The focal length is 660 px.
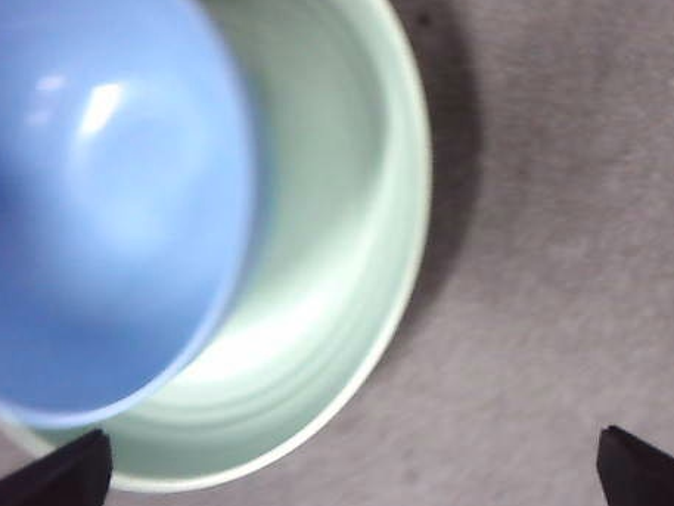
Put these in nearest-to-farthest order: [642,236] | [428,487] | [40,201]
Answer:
[642,236] → [428,487] → [40,201]

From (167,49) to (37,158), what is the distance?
2.53 inches

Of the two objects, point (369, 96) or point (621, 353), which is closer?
point (621, 353)

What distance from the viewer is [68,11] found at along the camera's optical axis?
216 mm

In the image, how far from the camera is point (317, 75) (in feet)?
0.772

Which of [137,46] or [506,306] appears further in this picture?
[137,46]

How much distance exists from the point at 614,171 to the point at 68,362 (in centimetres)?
18.1

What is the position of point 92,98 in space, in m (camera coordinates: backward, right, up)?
(-0.250, -0.089, 0.056)

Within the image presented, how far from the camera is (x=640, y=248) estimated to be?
19.8 centimetres

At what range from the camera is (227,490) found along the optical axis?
0.245m

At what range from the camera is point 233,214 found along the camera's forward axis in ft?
0.784

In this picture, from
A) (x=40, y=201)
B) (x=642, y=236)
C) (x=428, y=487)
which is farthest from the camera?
(x=40, y=201)

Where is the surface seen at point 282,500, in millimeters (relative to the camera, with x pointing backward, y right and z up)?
(-237, -20, -90)

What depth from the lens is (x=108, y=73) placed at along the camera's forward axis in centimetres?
24.5

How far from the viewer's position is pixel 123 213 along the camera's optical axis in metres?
0.255

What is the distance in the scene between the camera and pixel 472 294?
0.215 meters

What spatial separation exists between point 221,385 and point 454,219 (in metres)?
0.105

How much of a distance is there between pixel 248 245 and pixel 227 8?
9.4 cm

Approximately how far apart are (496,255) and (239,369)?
0.101m

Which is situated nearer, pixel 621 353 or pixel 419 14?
pixel 621 353

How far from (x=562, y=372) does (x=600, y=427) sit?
2.0 centimetres

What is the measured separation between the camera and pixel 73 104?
0.250 meters

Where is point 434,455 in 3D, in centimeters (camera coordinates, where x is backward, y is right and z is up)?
(-21.8, 3.3, -6.8)
